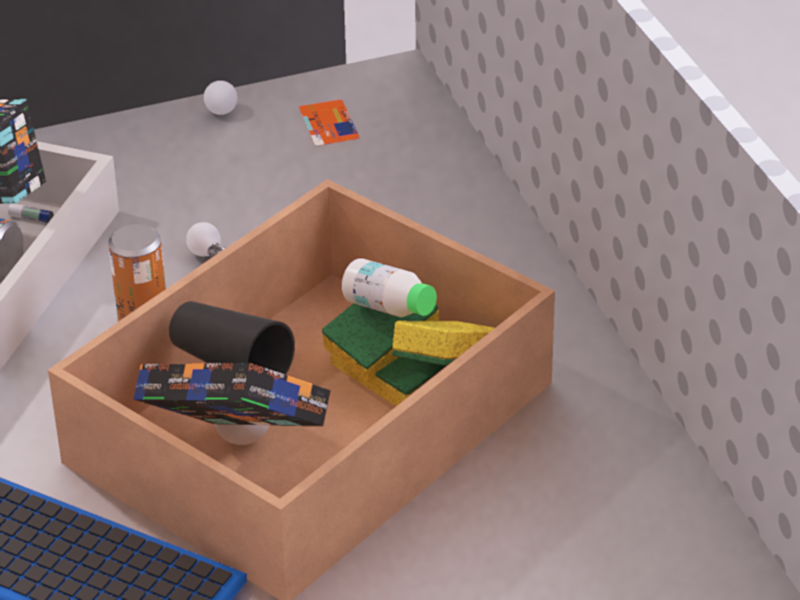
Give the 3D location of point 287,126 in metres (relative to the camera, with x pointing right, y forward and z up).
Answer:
(-0.133, 2.680, 0.205)

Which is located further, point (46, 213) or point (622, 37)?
point (46, 213)

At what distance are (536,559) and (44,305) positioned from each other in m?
0.632

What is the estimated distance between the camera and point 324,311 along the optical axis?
2.402 m

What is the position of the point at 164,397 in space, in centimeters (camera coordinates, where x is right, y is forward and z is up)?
(-22.0, 211.5, -9.1)

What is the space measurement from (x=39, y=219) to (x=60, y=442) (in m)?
0.398

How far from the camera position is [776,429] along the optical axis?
6.699 ft

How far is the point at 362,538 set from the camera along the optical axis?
2135 mm

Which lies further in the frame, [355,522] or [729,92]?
[729,92]

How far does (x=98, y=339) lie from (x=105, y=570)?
23.4 cm

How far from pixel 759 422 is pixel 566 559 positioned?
22.0 cm

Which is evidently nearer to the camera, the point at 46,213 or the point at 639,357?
the point at 639,357

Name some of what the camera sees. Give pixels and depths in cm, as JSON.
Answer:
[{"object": "sponge", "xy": [435, 340], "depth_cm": 220.2}, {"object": "battery", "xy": [30, 213], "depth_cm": 252.7}]

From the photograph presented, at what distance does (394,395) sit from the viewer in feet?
7.453

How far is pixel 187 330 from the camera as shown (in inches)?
86.94

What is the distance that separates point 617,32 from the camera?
2.184 meters

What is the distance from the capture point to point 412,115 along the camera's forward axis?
269.4cm

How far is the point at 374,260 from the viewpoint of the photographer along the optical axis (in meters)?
2.389
